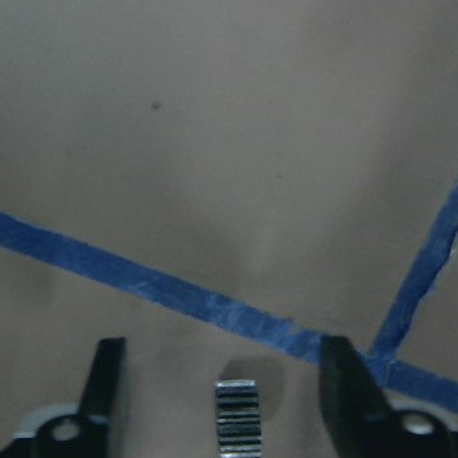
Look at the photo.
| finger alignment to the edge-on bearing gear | 6 millimetres to the right / 25 millimetres down |
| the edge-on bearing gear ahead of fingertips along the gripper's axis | 18 millimetres |
